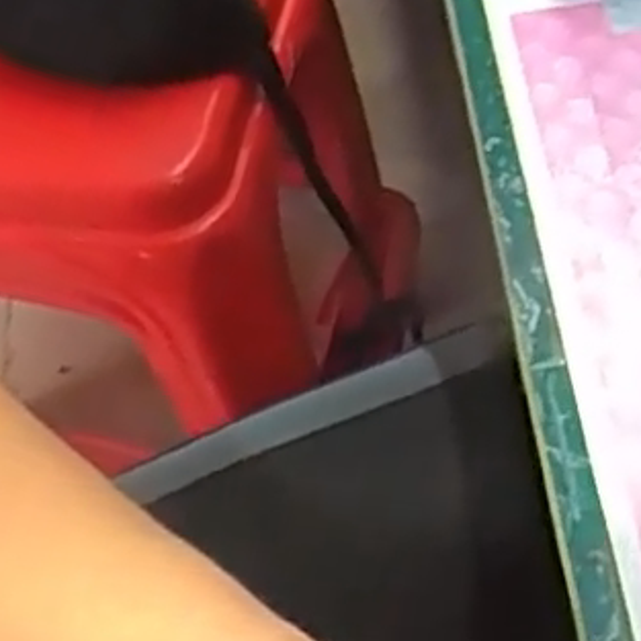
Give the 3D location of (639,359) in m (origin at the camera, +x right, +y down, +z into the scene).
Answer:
(0.109, 0.014, 0.409)

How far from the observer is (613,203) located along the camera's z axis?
44.2cm

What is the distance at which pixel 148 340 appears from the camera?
0.820 m

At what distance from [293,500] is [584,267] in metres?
0.151

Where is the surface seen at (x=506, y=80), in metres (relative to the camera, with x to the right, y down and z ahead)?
(0.075, -0.096, 0.477)

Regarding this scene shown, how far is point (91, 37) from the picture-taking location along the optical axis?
76.6cm

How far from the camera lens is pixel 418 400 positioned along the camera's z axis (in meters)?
0.520

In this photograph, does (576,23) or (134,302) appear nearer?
(576,23)

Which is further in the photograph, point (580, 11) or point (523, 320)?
point (580, 11)

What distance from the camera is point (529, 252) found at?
43.6 cm

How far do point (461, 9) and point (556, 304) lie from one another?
0.150 meters

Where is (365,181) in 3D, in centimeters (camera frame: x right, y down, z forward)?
(3.9, -12.1, 104.6)

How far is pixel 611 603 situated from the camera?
370 mm

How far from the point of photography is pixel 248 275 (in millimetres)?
766

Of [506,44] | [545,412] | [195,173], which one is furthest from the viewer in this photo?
[195,173]

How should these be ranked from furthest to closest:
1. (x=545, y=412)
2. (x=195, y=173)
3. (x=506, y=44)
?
(x=195, y=173) → (x=506, y=44) → (x=545, y=412)

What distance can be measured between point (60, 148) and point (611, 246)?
0.426 m

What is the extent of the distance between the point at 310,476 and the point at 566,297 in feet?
0.449

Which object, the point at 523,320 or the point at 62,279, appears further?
the point at 62,279

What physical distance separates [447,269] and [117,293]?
1.619 feet

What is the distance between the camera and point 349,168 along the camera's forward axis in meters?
1.030

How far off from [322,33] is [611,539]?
65.1 centimetres

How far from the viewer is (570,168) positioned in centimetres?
45.3
